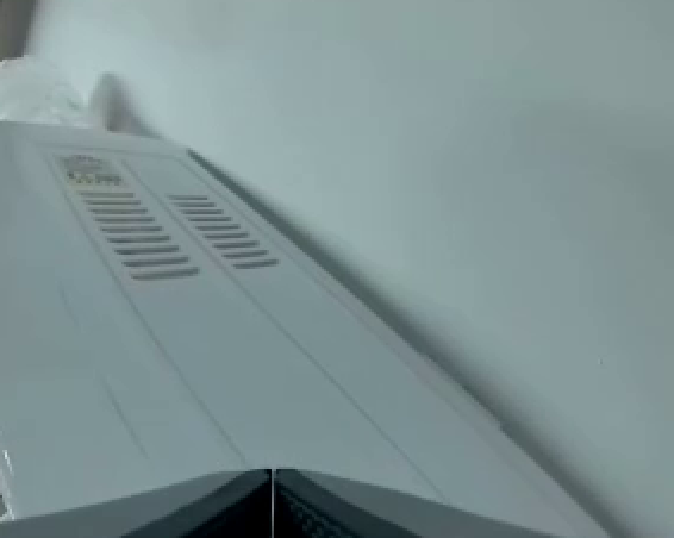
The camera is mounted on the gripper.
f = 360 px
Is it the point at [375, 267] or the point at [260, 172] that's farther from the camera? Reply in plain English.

It's the point at [260, 172].

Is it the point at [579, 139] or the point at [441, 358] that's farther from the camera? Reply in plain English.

It's the point at [441, 358].

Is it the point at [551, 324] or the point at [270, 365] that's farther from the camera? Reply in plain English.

It's the point at [551, 324].

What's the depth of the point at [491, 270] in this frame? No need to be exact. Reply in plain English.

Somewhere near 26 cm.

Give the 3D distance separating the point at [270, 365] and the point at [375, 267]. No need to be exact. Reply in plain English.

Around 16 cm.

